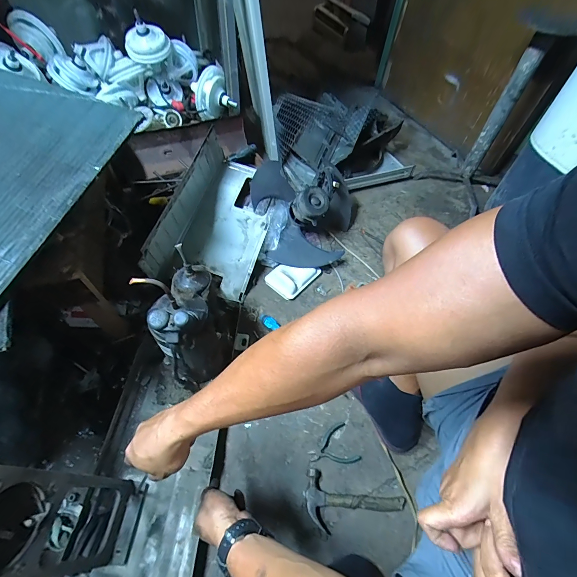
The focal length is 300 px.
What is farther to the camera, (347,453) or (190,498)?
(347,453)

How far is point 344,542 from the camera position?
61.2 cm

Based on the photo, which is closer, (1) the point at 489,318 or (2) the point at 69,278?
(1) the point at 489,318

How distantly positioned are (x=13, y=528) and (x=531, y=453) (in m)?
0.892

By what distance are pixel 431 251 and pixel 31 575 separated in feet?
2.108

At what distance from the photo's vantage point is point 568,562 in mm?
193

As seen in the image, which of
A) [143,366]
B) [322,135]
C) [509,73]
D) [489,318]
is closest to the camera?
[489,318]

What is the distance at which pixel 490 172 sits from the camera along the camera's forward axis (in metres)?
1.692

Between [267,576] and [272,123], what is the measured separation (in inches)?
48.90

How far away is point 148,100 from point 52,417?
3.481 ft

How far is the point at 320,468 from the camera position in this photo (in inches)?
26.91

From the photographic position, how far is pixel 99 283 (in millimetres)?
642

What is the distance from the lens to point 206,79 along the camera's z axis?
0.957 meters

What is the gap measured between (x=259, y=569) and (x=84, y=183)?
0.610 meters

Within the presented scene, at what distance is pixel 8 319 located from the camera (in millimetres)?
431

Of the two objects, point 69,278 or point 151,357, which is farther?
point 151,357

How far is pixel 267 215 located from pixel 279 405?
790 mm

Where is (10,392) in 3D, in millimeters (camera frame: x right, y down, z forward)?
(-537, 201, 582)

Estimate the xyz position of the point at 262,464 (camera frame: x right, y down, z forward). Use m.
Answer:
(-0.058, 0.401, 0.685)

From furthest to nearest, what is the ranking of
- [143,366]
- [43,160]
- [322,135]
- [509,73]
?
[509,73]
[322,135]
[143,366]
[43,160]

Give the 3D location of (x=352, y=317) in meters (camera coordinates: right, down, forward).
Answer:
(0.054, 0.024, 0.257)

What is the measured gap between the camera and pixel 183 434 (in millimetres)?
336

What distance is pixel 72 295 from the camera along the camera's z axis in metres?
0.590
